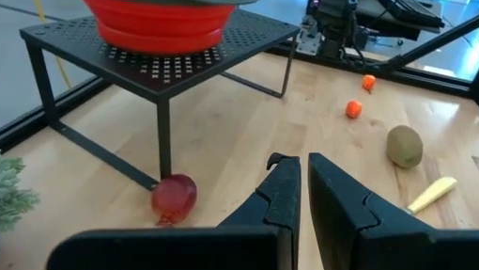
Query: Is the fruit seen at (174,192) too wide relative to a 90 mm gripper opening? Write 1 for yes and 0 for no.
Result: 0
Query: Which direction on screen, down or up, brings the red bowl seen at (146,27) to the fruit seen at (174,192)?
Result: down
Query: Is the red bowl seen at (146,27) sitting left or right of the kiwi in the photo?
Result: left
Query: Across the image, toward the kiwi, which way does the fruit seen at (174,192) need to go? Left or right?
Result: right
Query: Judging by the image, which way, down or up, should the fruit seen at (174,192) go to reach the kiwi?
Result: up
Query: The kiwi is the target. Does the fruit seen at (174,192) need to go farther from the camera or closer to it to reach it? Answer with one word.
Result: farther
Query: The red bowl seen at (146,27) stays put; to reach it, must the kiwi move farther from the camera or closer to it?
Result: closer
